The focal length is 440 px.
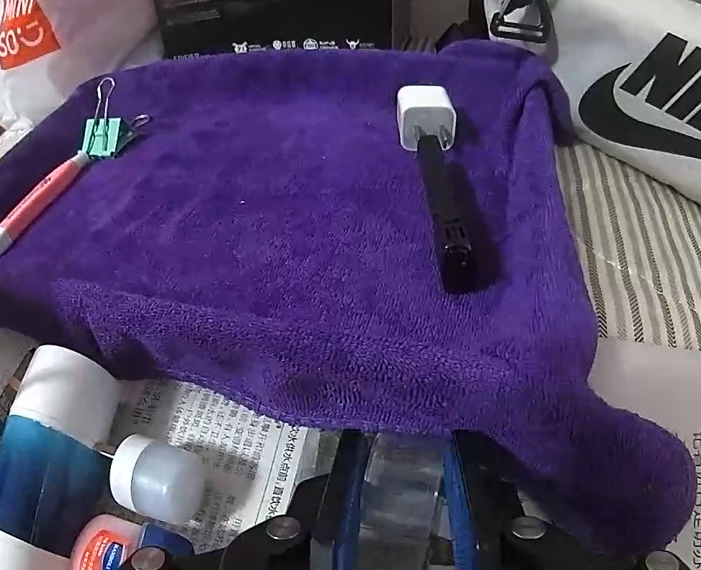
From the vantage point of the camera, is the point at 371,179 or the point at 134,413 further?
the point at 371,179

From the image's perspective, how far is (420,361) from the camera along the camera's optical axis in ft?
0.328

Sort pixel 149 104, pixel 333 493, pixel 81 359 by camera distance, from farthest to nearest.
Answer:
pixel 149 104 > pixel 81 359 > pixel 333 493

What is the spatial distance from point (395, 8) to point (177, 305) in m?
0.292

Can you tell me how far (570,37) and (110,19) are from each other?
35.8 centimetres

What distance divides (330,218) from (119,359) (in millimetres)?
102

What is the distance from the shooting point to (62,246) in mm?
202

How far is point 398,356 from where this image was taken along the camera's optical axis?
0.102 meters

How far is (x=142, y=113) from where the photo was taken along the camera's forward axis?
0.290m

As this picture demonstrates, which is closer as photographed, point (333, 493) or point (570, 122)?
point (333, 493)

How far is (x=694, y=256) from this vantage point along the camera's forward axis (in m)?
0.168

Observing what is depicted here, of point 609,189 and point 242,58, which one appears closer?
point 609,189

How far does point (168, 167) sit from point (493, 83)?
189 millimetres

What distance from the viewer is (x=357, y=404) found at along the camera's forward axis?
112mm

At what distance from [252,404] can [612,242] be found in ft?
0.547

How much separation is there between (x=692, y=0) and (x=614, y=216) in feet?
0.419

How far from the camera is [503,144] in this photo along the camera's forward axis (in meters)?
0.210

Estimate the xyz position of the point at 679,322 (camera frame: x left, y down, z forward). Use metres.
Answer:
(-0.133, 0.012, 0.143)

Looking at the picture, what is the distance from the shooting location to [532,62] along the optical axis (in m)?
0.206

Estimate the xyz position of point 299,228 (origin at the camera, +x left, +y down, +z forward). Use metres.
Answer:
(0.022, -0.024, 0.186)

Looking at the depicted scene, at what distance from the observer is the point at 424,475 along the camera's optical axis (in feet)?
0.386

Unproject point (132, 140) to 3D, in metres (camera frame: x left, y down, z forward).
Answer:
(0.151, -0.101, 0.267)

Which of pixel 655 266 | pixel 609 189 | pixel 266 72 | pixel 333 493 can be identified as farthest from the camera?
pixel 266 72
